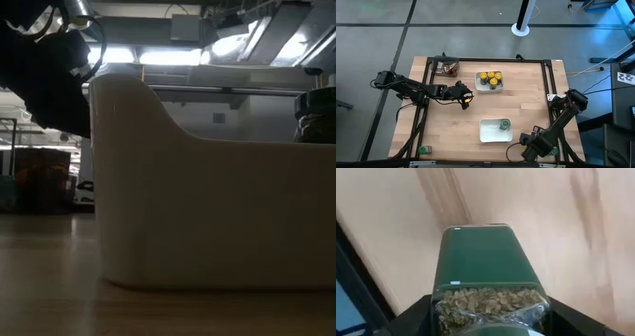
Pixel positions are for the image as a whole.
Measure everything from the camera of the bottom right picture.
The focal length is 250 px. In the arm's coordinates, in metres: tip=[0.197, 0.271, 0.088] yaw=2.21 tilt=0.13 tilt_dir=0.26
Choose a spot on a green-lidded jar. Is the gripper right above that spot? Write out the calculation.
Green-lidded jar: at (483, 292)
Going straight down, the gripper lands at: (484, 232)
Offset right in the picture: about -0.003 m
Offset up in the picture: about 0.017 m (as if seen from straight overhead; perspective puts the point's pixel below the landing spot)
Picture right, in the arm's axes = (cos(yaw), sin(yaw)) = (cos(2.21), sin(2.21)) = (-0.597, 0.803)
Picture up, in the arm's axes = (-sin(yaw), cos(yaw)) = (-0.803, -0.597)
Move = offset right * picture right + offset up * picture up = -0.003 * (-0.597, 0.803) + 0.017 * (-0.803, -0.597) = (-0.012, -0.013) m
Target = tip + move = (0.197, 0.271) + (-0.012, -0.013) = (0.185, 0.258) m
Length of the move = sqrt((-0.012)^2 + (-0.013)^2) = 0.018 m
Lined up (within 0.02 m)? 0.018 < 0.02, so yes
